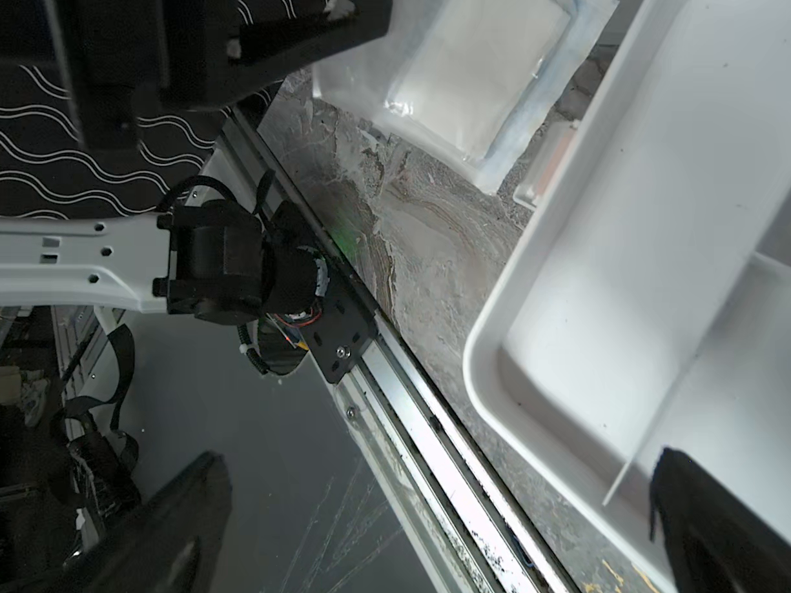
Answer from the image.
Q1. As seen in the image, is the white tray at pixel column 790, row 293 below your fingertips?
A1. no

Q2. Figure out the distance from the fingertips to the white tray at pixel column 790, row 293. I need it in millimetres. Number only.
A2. 147

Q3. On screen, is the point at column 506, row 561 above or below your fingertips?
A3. below

